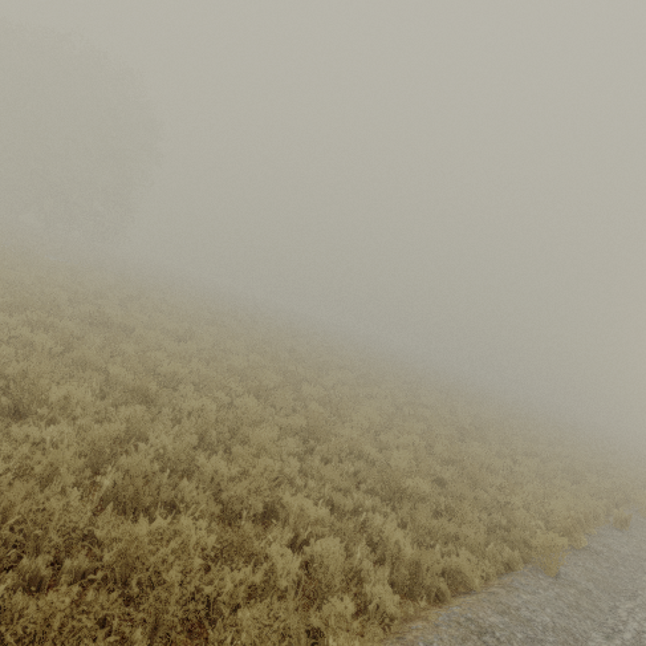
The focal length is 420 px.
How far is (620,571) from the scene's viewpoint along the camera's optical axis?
24.1ft

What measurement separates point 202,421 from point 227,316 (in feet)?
59.9

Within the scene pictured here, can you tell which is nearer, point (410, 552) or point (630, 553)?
point (410, 552)

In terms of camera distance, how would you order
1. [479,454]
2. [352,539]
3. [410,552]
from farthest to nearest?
[479,454], [352,539], [410,552]

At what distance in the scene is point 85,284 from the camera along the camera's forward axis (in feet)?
59.8

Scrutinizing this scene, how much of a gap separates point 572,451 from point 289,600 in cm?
1898

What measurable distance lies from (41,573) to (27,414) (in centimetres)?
328

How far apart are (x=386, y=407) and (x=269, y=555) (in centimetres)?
1089

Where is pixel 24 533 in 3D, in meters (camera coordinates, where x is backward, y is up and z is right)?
(-3.95, -1.89, -2.67)

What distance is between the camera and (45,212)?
34705mm

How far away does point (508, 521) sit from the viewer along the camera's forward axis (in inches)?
323

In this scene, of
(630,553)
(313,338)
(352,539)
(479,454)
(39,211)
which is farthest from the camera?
(39,211)

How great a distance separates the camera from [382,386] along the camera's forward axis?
20.1m

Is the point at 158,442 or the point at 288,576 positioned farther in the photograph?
the point at 158,442

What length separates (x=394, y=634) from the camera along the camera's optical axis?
175 inches

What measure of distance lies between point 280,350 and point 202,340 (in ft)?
16.5

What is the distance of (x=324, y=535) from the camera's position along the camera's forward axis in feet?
18.8

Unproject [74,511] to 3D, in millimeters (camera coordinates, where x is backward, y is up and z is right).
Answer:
(-4200, -1799, -2369)

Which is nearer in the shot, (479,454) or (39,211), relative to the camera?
(479,454)

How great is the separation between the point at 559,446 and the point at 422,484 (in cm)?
1549

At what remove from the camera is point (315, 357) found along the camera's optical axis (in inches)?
836
